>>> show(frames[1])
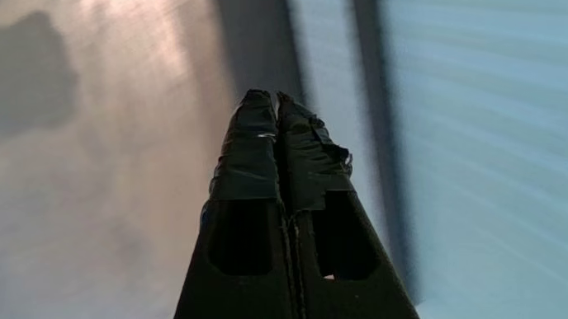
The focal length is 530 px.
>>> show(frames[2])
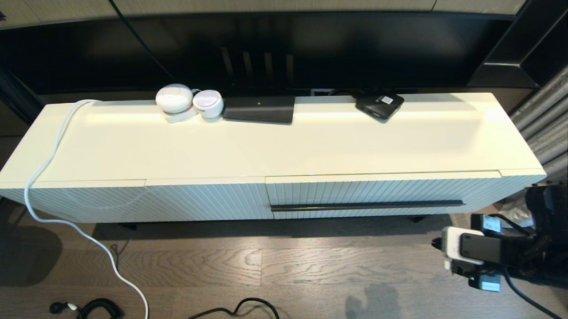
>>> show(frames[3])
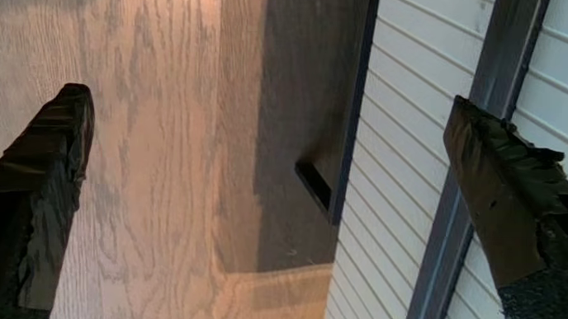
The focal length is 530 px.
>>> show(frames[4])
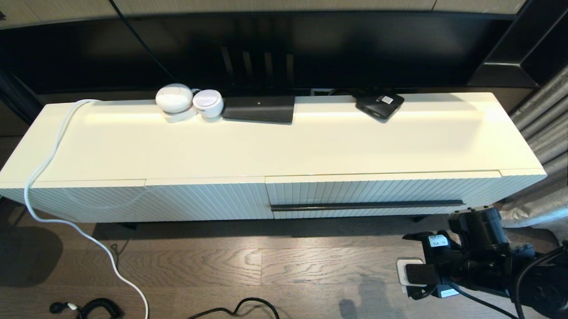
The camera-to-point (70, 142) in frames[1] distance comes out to 22.4 inches.
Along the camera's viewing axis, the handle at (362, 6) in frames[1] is 14.2 inches out.
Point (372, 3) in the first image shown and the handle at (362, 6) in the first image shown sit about 0.3 inches from each other.
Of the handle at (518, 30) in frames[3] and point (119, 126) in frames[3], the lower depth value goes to the handle at (518, 30) in frames[3].
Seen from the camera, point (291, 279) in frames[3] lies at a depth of 28.1 inches.
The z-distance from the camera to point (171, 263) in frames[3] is 24.5 inches.
